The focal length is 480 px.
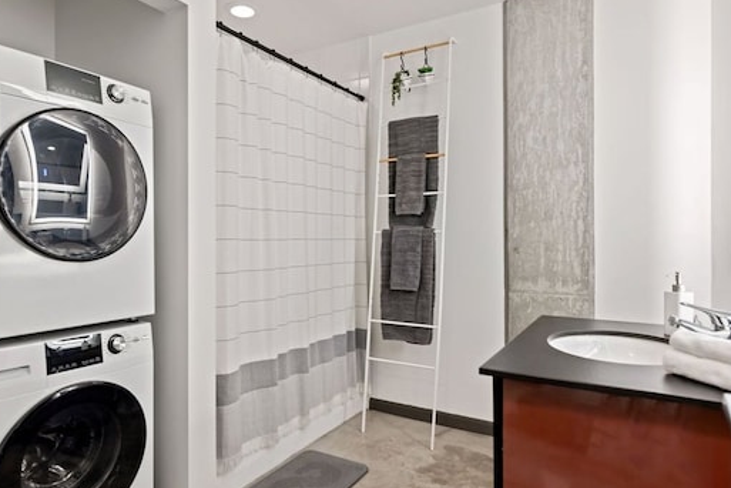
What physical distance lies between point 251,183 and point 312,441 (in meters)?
1.60

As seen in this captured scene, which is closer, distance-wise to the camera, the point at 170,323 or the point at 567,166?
the point at 170,323

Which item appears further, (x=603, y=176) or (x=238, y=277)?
(x=603, y=176)

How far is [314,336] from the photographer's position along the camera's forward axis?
2891mm

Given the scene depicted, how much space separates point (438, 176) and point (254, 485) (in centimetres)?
208

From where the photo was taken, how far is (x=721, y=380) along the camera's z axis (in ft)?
3.87

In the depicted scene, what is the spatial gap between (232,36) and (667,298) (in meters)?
2.14

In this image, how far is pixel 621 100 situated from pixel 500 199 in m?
0.81

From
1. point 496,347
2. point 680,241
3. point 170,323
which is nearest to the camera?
point 170,323

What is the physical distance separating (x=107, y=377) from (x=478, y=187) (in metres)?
2.31

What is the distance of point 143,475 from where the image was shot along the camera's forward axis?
5.83 feet

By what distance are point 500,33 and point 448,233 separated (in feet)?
4.14

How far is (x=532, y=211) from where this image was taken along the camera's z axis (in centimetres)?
288

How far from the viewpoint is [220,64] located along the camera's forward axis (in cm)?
219

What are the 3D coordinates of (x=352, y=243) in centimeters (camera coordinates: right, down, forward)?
(-9, 0, 330)

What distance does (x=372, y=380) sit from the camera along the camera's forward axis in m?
3.44

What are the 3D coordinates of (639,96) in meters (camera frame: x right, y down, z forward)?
(1.45, -0.78, 2.63)

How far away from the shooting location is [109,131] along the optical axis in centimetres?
171

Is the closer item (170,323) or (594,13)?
(170,323)

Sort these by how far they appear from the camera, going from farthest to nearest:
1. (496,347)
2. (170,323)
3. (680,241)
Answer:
(496,347) → (680,241) → (170,323)

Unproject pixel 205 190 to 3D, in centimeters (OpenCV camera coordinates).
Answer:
(-68, -22, 200)

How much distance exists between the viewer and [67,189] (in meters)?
1.57

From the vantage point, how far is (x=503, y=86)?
2981mm
